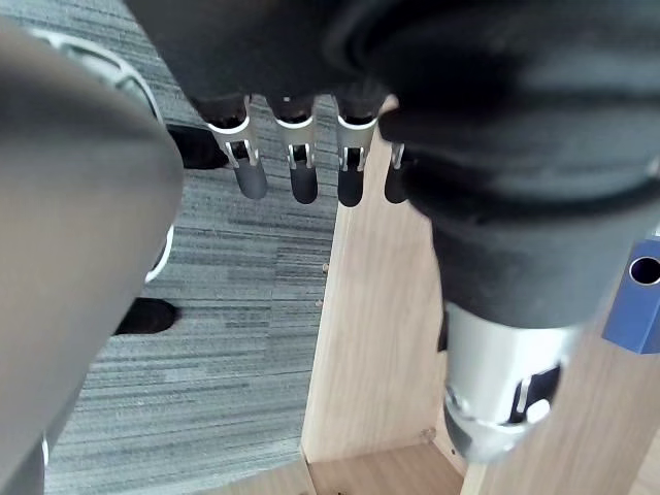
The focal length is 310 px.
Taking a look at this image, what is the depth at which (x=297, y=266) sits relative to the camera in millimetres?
663

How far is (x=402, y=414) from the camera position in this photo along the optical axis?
2.513 ft

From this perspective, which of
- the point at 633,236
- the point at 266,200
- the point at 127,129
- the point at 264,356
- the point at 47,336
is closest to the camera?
the point at 633,236

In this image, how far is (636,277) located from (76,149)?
419 mm

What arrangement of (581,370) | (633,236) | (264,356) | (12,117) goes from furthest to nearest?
(264,356), (581,370), (12,117), (633,236)

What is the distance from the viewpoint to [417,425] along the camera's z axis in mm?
792

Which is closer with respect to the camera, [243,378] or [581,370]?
[581,370]

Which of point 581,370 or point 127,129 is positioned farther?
point 581,370

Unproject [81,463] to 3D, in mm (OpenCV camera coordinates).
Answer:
(-493, 397, 590)

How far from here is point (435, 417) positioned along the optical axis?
80.6 cm

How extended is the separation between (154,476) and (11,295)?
765 millimetres

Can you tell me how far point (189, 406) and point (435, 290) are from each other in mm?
582

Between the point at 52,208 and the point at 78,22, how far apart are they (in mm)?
543

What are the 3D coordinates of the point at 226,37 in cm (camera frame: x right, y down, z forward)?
(-1.8, -3.6, 5.1)

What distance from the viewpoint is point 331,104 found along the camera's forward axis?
0.610 meters

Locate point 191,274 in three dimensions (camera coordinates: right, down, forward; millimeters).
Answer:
(-279, 35, 588)

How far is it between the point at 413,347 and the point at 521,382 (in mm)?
712

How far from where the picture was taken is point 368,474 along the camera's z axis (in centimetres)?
70.3

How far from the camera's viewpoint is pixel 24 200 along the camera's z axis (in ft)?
0.330

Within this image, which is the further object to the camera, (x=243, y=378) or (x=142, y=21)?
(x=243, y=378)

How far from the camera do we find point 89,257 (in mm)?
135

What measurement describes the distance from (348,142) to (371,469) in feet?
2.599

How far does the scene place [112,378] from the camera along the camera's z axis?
57.9 centimetres
